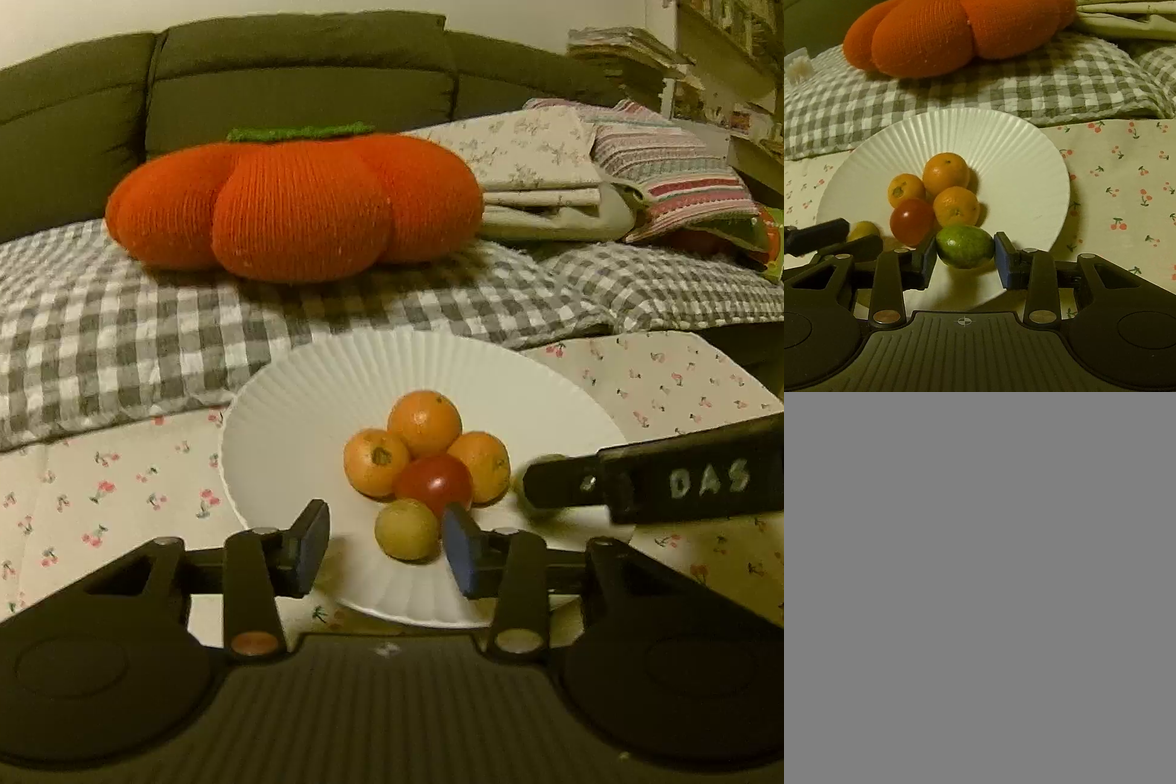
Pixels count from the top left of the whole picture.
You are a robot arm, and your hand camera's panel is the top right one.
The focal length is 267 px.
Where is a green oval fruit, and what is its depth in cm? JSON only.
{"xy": [965, 246], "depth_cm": 12.7}
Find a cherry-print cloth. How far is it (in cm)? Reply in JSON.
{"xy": [1161, 178], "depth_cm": 20.0}
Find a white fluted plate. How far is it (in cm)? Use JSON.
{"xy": [1000, 138], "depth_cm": 24.6}
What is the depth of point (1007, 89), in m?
0.293
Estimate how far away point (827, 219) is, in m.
0.204
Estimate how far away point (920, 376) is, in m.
0.039
